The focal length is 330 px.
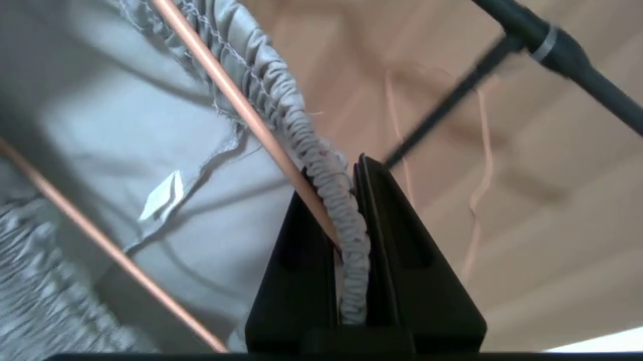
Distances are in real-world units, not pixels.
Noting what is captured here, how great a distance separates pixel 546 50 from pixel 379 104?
1.178 feet

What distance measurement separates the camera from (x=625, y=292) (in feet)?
2.363

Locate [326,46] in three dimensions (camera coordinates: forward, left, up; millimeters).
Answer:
(594, -12, 252)

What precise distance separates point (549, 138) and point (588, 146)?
64mm

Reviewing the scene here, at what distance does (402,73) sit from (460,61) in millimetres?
97

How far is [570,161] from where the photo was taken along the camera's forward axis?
23.06 inches

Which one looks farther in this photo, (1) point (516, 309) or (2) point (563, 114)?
(1) point (516, 309)

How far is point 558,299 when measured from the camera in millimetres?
808

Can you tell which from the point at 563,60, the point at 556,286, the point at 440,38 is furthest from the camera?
the point at 556,286

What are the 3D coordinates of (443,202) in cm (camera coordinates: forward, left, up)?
(72.7, -27.8, -4.2)

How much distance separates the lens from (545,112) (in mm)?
544

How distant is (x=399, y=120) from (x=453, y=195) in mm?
213

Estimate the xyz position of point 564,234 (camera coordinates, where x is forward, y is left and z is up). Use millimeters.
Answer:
(686, -523, -109)

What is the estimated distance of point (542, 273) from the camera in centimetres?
77.8

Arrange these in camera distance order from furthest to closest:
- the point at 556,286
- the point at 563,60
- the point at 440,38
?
1. the point at 556,286
2. the point at 440,38
3. the point at 563,60

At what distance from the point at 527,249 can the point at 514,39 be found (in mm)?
607

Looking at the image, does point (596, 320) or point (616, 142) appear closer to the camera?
point (616, 142)

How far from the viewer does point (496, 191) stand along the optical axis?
67.2 centimetres

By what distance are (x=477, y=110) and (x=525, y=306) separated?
623 millimetres

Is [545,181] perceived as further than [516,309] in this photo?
No

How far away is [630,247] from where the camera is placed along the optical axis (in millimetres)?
651

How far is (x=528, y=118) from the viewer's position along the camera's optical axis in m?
0.558

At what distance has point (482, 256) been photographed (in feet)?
2.646
